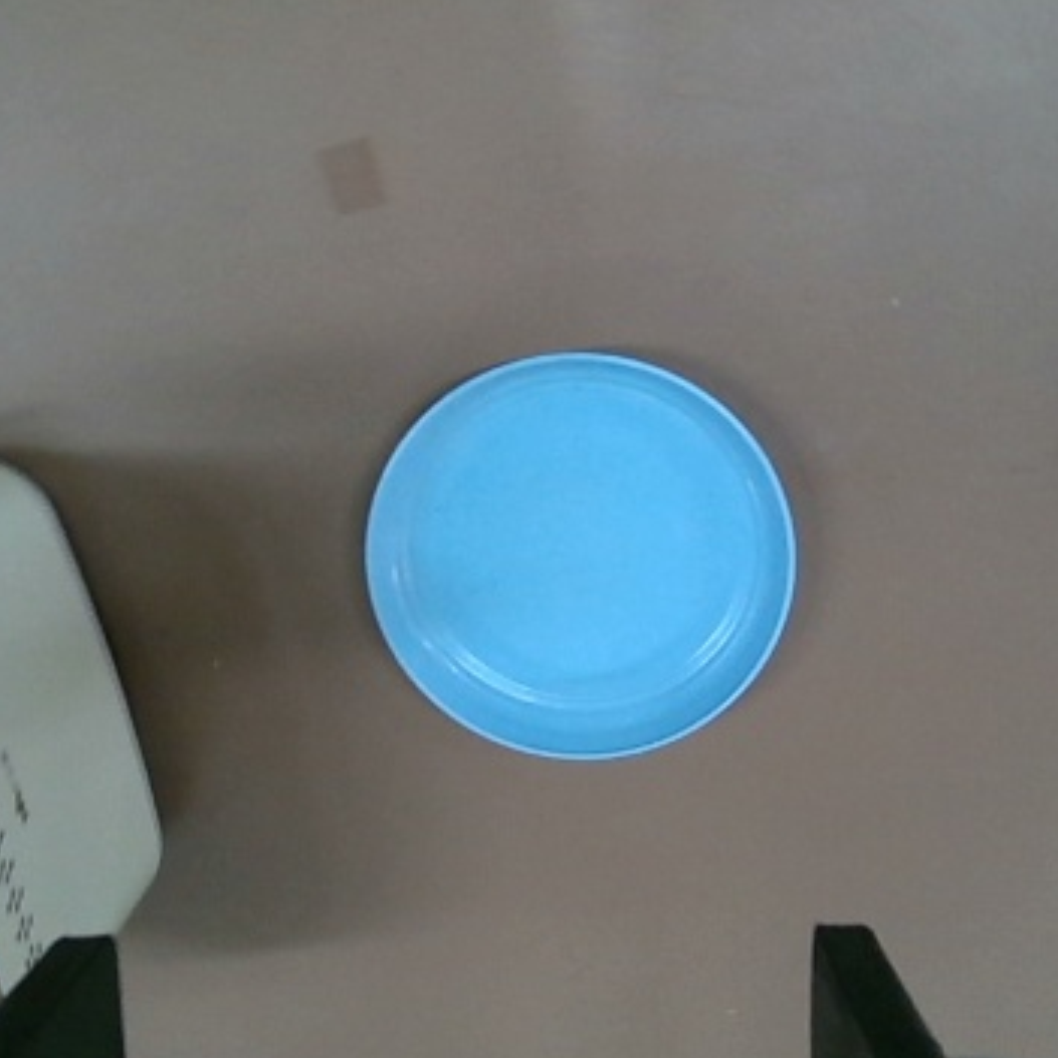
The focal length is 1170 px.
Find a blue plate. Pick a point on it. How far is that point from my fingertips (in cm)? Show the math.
Where the fingertips would meet: pixel (475, 954), depth ≈ 16.4 cm
Blue plate: pixel (583, 532), depth ≈ 55.6 cm
Forward = object depth - fingertip depth = 55.6 - 16.4 = 39.2 cm
Right of the fingertips ≈ 2.7 cm
Down from the fingertips ≈ -5.3 cm
Total distance = √(forward² + right² + down²) = √(39.2² + 2.7² + (-5.3)²) = 39.6 cm
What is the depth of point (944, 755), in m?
0.587
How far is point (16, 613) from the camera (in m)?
0.506
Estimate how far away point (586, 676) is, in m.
0.576
